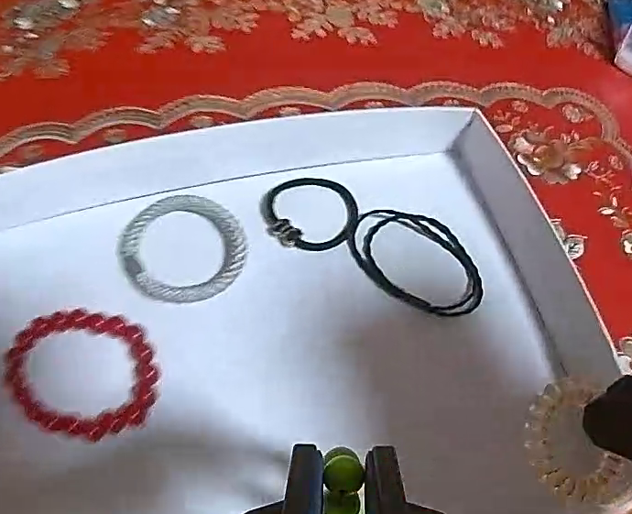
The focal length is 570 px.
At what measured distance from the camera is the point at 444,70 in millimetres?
366

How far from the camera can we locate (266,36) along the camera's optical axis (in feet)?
1.196

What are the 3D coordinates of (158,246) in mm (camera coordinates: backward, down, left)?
(-260, -6, 74)

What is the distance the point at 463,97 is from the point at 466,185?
3.16 inches

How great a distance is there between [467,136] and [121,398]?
22.5cm

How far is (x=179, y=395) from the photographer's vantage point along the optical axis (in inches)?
8.79

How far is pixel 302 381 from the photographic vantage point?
0.764 feet

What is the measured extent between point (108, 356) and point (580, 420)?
0.188 m

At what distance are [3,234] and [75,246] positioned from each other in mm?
44

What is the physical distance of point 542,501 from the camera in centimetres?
21.5

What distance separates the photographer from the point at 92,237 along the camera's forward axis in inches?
10.23

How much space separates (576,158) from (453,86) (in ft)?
0.306

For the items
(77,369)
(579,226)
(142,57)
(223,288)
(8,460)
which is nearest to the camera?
(8,460)

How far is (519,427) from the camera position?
0.233 metres

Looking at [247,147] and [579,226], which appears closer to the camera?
[247,147]

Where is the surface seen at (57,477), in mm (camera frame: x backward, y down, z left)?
(-197, 85, 106)

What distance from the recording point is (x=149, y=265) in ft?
0.832

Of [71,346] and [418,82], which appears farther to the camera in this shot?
[418,82]

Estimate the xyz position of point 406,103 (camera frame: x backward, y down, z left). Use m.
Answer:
(-0.341, -0.096, -0.055)

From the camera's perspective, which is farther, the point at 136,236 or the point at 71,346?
the point at 136,236

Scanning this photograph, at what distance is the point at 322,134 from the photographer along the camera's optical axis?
284 mm

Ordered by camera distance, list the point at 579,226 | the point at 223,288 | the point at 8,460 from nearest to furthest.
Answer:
1. the point at 8,460
2. the point at 223,288
3. the point at 579,226

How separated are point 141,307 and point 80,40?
8.73 inches
